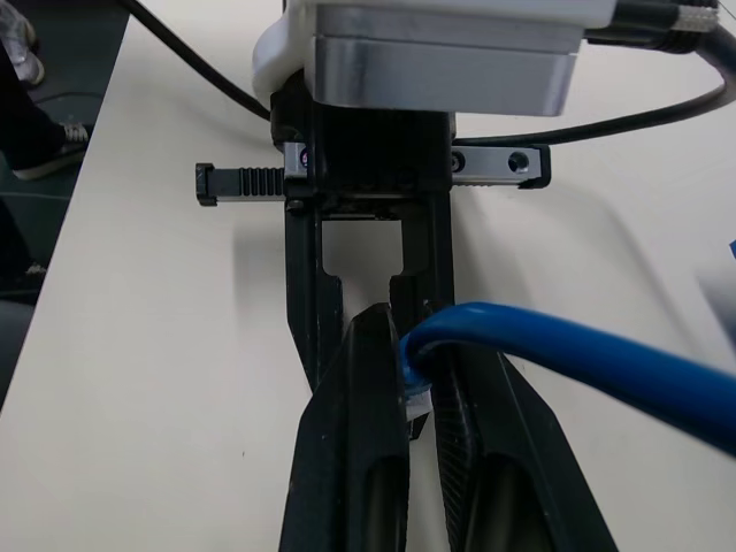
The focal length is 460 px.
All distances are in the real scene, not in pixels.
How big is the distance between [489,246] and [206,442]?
0.121 meters

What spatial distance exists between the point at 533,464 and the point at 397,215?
0.087m

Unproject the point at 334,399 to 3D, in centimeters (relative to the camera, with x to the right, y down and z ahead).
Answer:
(-0.5, 1.8, 6.7)

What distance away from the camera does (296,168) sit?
0.369 feet

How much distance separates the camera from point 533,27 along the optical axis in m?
0.069

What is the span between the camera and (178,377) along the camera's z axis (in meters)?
0.139

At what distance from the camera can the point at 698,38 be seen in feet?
0.275

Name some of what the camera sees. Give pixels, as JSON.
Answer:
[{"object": "blue cable", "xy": [552, 346]}]

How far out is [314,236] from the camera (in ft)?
0.389

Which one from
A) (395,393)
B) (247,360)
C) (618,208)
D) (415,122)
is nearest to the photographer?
(395,393)

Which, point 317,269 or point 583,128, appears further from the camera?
point 583,128

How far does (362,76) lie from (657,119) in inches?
5.97

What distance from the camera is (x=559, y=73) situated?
0.074 m

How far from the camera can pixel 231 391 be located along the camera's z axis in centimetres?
13.7

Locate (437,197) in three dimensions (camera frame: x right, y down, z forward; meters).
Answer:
(0.018, -0.021, 0.117)

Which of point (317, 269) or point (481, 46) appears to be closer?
point (481, 46)

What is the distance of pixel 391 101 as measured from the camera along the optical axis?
0.073 m

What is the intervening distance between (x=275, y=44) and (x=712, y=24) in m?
0.090
